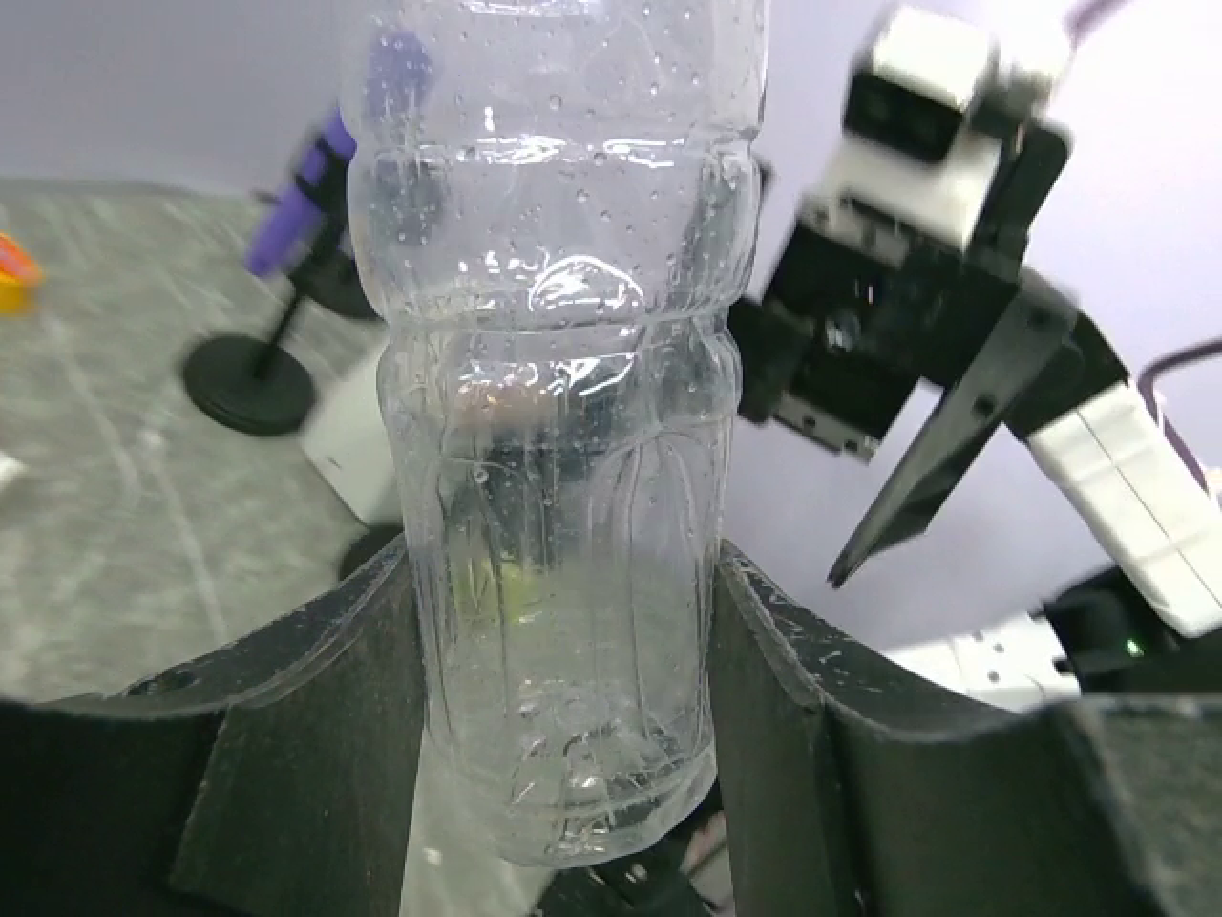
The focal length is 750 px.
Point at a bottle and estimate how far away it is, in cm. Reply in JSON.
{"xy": [554, 291], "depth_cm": 10.8}
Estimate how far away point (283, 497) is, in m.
0.59
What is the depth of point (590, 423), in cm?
11.4
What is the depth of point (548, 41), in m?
0.10
